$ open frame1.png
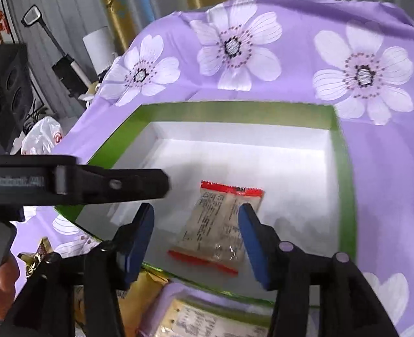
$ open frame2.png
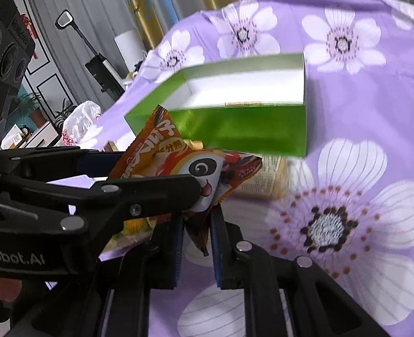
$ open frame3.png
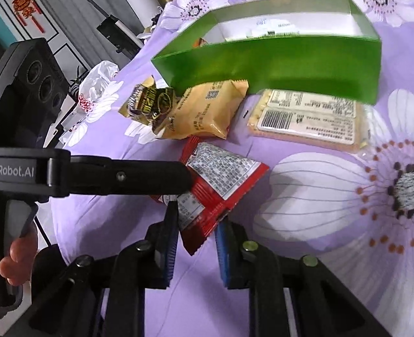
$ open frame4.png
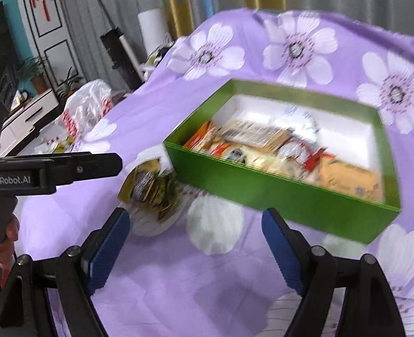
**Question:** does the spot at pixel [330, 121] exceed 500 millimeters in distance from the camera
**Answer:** No.

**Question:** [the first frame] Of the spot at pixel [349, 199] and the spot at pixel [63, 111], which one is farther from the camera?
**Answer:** The spot at pixel [63, 111].

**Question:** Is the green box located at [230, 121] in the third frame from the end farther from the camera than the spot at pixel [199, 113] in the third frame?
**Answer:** Yes.

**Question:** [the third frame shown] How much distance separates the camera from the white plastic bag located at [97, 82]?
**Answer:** 686 millimeters.

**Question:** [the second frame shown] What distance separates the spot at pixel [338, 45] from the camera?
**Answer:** 344 millimeters.

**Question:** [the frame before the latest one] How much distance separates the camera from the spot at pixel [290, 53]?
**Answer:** 142 millimeters.

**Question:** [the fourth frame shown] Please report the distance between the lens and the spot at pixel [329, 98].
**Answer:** 253 millimeters.

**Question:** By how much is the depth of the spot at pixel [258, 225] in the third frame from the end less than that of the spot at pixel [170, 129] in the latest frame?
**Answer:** 181 millimeters.

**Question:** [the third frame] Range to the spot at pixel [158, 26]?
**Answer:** 501 millimeters.

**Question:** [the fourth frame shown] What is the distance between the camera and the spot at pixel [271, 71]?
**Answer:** 486 millimeters.

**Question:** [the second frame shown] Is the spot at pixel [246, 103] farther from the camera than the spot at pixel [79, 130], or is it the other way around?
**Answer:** The spot at pixel [79, 130].

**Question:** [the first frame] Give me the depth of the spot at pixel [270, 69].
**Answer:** 368 millimeters.

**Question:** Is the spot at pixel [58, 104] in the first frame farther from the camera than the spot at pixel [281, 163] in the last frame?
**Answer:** Yes.

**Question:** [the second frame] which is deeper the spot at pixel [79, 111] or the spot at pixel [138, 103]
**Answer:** The spot at pixel [79, 111].

